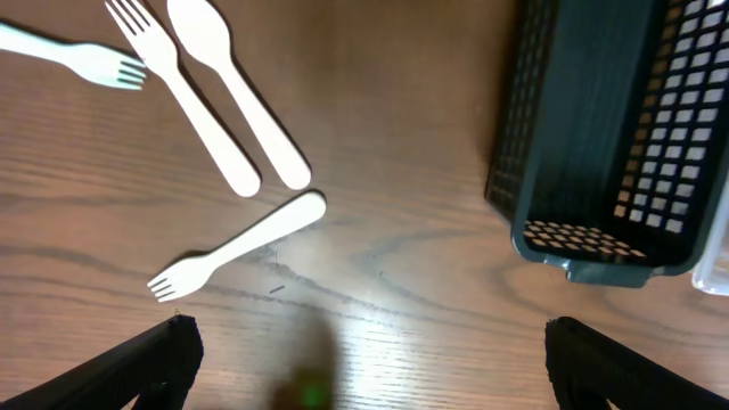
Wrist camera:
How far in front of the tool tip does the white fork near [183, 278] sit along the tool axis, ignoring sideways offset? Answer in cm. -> 16.9
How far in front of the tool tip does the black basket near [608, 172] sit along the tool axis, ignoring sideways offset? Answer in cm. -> 21.4
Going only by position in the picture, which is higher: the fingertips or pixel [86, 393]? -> The fingertips
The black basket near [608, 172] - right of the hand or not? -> Yes
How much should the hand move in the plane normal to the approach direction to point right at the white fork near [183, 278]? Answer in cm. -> left by 14.7 and down by 11.1
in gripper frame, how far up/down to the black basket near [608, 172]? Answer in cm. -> down by 3.7
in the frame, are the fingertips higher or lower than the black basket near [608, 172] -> Lower
